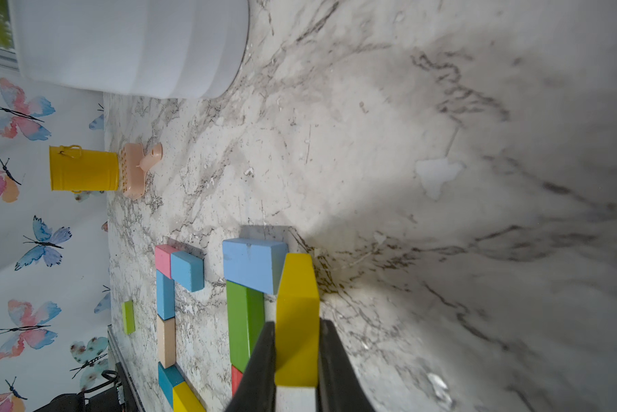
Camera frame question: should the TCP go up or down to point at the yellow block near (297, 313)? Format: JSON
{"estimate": "up"}
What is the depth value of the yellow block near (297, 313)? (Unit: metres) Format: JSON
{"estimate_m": 0.084}
